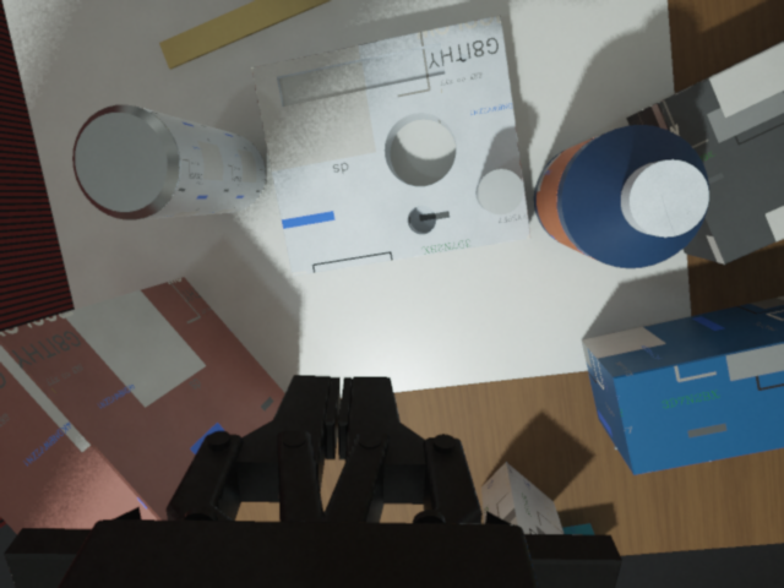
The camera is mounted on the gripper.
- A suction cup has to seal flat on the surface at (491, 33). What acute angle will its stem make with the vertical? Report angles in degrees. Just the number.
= 0
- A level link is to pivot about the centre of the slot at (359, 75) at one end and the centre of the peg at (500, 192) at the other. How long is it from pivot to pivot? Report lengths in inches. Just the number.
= 4
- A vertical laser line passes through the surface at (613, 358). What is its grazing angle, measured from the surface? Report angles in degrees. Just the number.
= 0
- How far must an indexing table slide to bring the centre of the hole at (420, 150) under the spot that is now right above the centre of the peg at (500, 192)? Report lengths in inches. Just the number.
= 2
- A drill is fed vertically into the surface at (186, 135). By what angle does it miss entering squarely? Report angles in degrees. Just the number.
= 90
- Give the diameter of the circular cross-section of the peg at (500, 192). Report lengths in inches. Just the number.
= 1
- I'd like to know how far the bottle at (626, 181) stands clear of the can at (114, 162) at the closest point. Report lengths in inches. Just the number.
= 7
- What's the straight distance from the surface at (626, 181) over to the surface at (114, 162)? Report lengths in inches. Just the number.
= 9
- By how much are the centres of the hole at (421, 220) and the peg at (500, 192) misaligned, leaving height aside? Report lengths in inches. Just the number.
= 2
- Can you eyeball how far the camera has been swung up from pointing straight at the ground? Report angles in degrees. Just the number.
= 11
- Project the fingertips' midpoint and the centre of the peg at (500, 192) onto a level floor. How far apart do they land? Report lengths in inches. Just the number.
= 3
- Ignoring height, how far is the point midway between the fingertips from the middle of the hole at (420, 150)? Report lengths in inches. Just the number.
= 3
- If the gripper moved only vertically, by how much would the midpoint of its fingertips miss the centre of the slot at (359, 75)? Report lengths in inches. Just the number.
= 5
